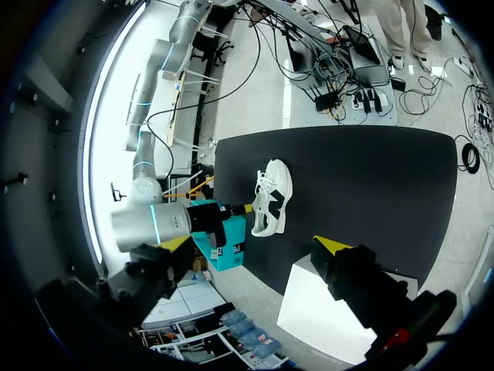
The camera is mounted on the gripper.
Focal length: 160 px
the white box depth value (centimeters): 29
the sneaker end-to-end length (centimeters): 28
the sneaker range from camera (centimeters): 55
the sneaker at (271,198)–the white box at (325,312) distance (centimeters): 41
